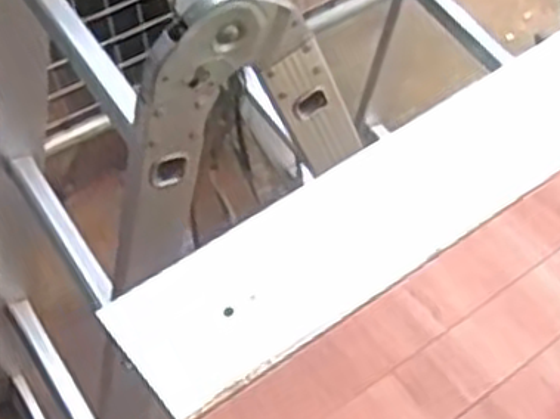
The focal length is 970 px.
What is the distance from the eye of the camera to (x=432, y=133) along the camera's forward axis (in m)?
0.774

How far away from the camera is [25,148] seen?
1.275 m

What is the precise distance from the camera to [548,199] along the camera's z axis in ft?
2.398

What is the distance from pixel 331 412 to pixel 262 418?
0.046 meters

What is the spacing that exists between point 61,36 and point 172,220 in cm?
31.6

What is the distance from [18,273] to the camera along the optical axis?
1459mm

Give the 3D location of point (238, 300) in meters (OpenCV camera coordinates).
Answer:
(-0.029, 0.065, 0.699)

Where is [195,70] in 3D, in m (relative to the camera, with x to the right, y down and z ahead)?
(-0.071, -0.119, 0.852)

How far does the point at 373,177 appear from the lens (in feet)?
2.466

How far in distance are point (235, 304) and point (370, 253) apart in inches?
4.14

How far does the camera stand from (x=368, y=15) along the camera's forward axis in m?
1.997

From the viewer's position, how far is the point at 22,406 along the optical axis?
1.610 metres

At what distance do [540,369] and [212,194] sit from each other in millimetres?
621

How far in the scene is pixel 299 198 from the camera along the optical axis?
2.452 feet

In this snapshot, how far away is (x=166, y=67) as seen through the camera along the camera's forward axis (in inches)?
32.92

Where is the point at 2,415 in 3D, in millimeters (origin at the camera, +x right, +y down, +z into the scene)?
(-452, 339, 1640)

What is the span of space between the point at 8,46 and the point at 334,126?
0.423 m

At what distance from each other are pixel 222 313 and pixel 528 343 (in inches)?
8.53
